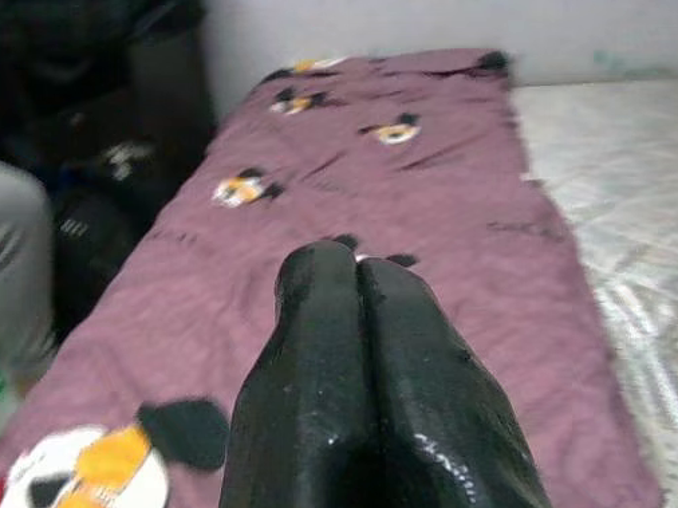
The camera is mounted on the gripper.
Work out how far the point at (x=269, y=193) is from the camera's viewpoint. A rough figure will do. 93 centimeters, roughly.
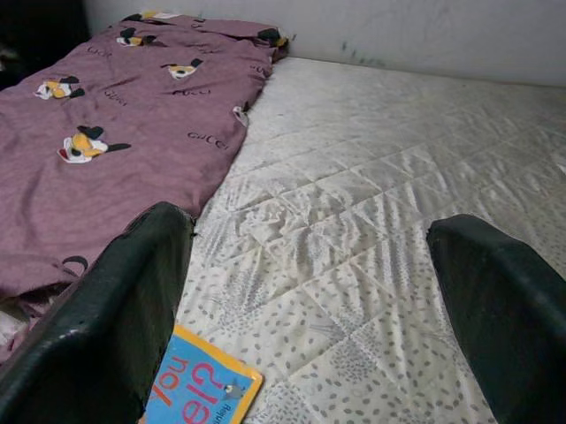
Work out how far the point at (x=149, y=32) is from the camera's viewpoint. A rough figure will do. 124 centimeters, roughly.
